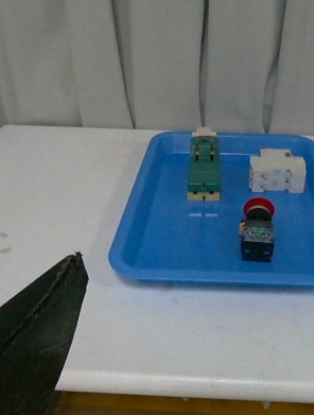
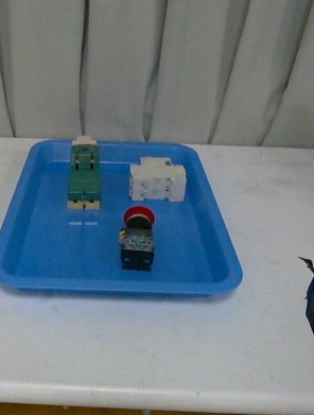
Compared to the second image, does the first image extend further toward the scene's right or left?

left

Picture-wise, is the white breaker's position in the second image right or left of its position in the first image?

left

